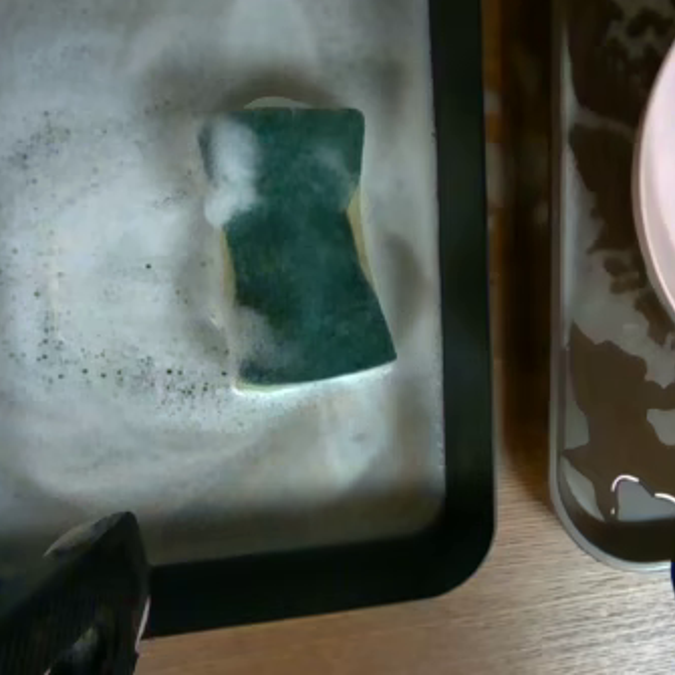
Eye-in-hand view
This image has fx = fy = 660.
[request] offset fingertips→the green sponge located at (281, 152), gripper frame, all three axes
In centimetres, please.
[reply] left by 4.2 centimeters / up by 2.8 centimeters / forward by 13.6 centimeters
